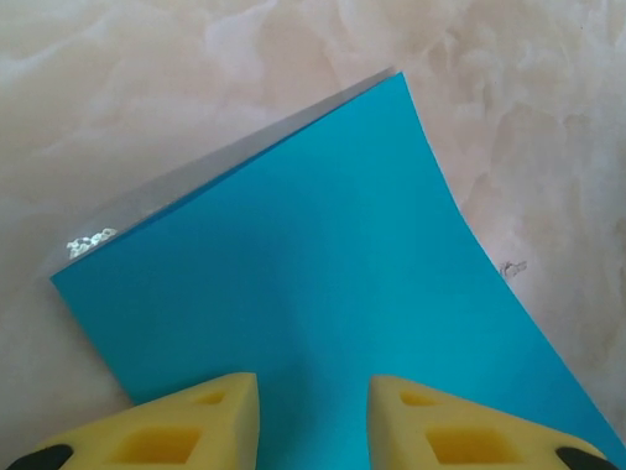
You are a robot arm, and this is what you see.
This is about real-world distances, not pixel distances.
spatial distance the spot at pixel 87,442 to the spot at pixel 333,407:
5.7 cm.
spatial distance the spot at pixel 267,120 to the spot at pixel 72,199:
4.3 cm.
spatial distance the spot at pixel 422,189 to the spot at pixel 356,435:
6.3 cm.
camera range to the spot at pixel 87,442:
6.5 cm.
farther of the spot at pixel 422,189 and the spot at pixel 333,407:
The spot at pixel 422,189.
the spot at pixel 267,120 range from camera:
10.4 cm.
